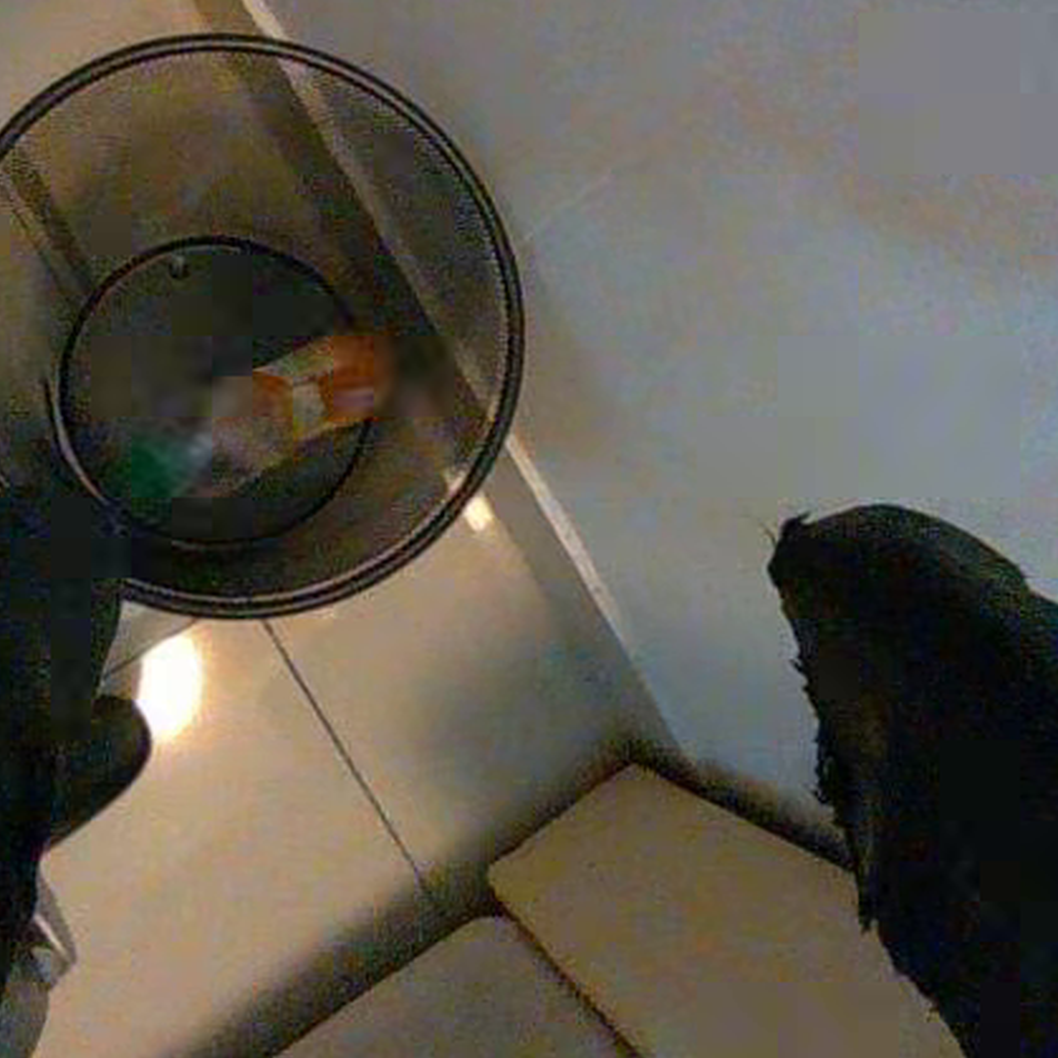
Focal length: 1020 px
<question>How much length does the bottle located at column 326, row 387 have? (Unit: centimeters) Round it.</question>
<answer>19 cm.</answer>
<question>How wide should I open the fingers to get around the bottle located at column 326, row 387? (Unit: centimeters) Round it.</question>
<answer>7 cm.</answer>
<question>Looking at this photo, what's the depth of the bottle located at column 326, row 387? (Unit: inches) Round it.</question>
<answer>26 in.</answer>
